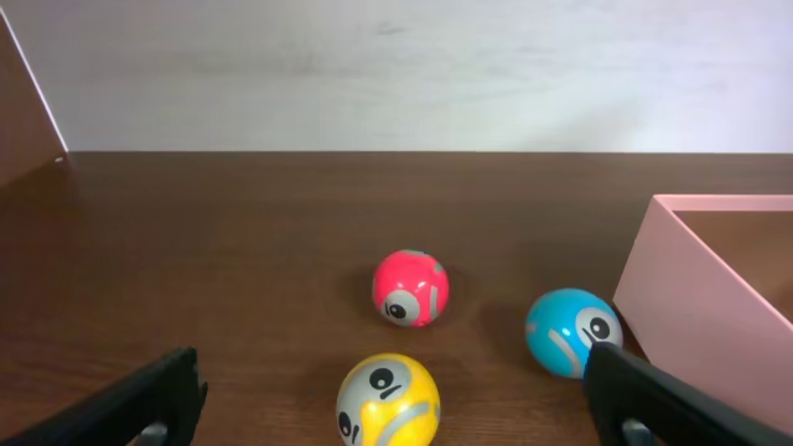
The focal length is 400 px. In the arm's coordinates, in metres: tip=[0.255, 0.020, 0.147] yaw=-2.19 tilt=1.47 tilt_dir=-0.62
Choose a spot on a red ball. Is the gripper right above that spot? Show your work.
Red ball: at (411, 280)
Where the gripper would land: below the image
Error right in the image ≈ 0.010 m
Error up in the image ≈ 0.162 m
Image right, in the arm's axes = (cos(yaw), sin(yaw)) = (cos(-2.19), sin(-2.19)) = (-0.580, -0.814)
Image up, in the arm's axes = (-sin(yaw), cos(yaw)) = (0.814, -0.580)
Move = error right · image right + error up · image up = 0.010 · (-0.580, -0.814) + 0.162 · (0.814, -0.580) = (0.126, -0.102) m
Goal = tip + move = (0.255, 0.020) + (0.126, -0.102) = (0.381, -0.082) m
Distance to move = √(0.126² + (-0.102)²) = 0.162 m
Lined up (within 0.02 m)? 0.162 ≥ 0.02, so no
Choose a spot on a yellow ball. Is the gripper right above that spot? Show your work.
Yellow ball: at (389, 398)
Where the gripper would land: below the image
Error right in the image ≈ -0.004 m
Error up in the image ≈ 0.062 m
Image right, in the arm's axes = (cos(yaw), sin(yaw)) = (cos(-2.19), sin(-2.19)) = (-0.580, -0.814)
Image up, in the arm's axes = (-sin(yaw), cos(yaw)) = (0.814, -0.580)
Move = error right · image right + error up · image up = -0.004 · (-0.580, -0.814) + 0.062 · (0.814, -0.580) = (0.053, -0.033) m
Goal = tip + move = (0.255, 0.020) + (0.053, -0.033) = (0.308, -0.013) m
Distance to move = √(0.053² + (-0.033)²) = 0.062 m
Lined up (within 0.02 m)? 0.062 ≥ 0.02, so no
